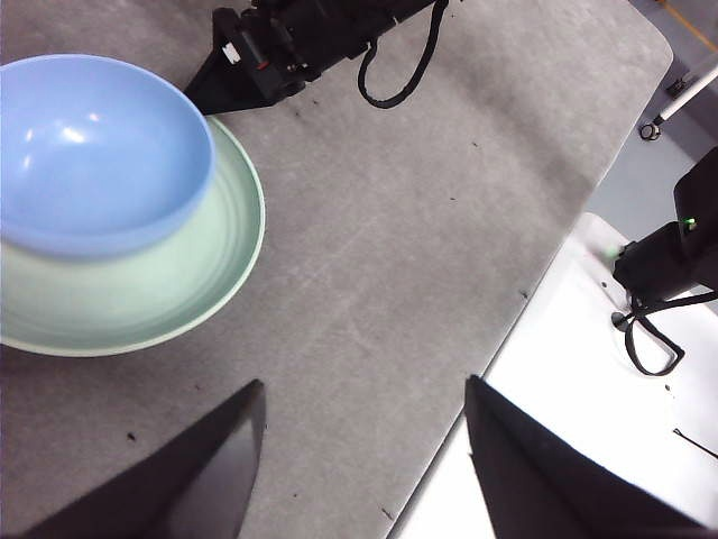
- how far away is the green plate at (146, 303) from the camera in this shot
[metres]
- About 0.297 m.
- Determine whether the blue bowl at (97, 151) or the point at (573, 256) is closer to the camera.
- The blue bowl at (97, 151).
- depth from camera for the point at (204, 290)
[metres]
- About 0.310 m.
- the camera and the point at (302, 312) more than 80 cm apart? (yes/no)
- No.
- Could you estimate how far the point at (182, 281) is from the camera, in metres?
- About 0.309 m.
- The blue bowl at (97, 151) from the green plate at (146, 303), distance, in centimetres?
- About 9.6 cm.
